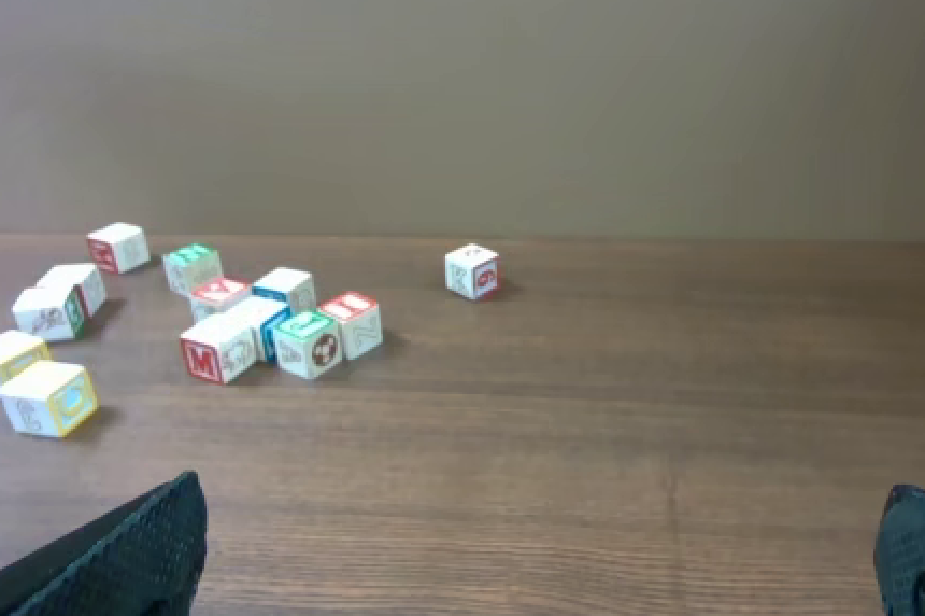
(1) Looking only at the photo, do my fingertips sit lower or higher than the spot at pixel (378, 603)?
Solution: higher
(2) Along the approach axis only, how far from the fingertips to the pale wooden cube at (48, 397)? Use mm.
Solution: 236mm
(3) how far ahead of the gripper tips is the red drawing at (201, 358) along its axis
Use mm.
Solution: 291mm
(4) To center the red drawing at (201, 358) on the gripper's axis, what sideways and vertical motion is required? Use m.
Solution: 0.212m left, then 0.160m down
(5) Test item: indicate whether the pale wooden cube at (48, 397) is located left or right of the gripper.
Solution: left
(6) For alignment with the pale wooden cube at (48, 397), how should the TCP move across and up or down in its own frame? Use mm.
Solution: 269mm left, then 151mm down
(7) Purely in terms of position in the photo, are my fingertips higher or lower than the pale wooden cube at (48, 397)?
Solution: lower
